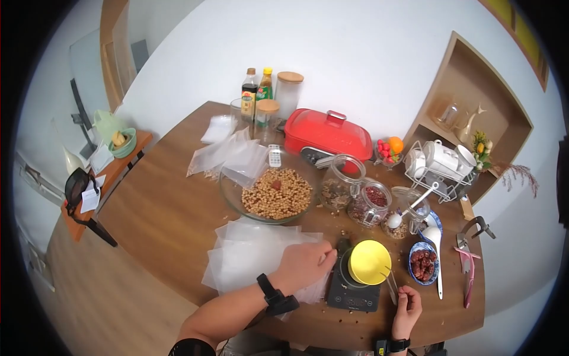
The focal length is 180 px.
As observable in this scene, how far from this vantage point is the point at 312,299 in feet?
1.136

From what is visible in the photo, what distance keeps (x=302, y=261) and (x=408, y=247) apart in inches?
16.13

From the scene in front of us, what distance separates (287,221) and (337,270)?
182 mm

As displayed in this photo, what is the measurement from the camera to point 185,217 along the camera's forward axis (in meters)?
0.438

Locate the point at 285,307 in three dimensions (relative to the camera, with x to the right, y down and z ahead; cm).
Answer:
(-1.6, 26.5, 31.7)

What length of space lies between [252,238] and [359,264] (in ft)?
0.926

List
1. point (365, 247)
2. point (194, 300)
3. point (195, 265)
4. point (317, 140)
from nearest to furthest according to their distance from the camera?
point (194, 300) < point (195, 265) < point (365, 247) < point (317, 140)

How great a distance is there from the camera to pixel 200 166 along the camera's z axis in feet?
1.835

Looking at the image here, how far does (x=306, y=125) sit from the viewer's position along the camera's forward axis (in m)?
0.631

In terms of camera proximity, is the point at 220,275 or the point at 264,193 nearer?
the point at 220,275

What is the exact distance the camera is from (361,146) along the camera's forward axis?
1.947 ft

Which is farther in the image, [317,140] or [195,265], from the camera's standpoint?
[317,140]

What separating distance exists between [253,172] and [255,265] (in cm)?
26.2

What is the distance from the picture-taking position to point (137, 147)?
953 mm

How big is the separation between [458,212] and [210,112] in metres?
1.331

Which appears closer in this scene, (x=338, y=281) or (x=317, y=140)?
(x=338, y=281)

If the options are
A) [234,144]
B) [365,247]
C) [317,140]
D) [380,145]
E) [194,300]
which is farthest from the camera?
[380,145]

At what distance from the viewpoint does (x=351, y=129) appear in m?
0.612

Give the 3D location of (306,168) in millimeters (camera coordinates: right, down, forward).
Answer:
(43, -44, 588)

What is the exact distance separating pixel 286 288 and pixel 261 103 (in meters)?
0.553

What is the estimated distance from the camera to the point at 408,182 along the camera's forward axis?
2.259ft

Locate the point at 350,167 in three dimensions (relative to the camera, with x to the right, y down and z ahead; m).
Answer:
(0.191, -0.046, 0.583)

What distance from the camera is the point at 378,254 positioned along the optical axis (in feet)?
1.463
